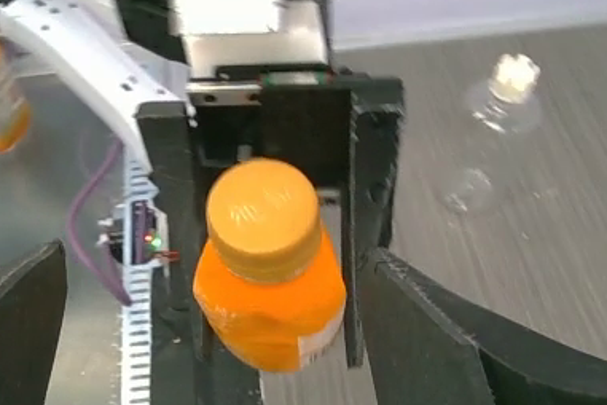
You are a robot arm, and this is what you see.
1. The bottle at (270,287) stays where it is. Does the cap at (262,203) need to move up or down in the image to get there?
Down
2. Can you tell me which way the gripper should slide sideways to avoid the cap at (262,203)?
Left
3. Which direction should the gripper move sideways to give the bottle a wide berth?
Left
